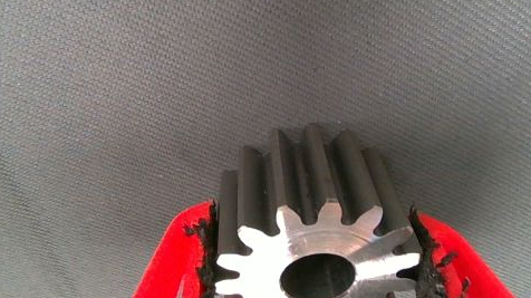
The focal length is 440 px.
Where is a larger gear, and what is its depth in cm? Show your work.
Position in the image: (318, 246)
Endpoints: (219, 230), (413, 235)
Apparent span = sqrt((413 - 219)^2 + (235 - 230)^2) = 194 px
True span: about 3.6 cm
Depth = focal length * true span / apparent span = 440 * 3.6 / 194 = 8.2 cm
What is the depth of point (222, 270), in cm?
8.3
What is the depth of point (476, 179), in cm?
11.0
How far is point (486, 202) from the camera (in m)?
0.115
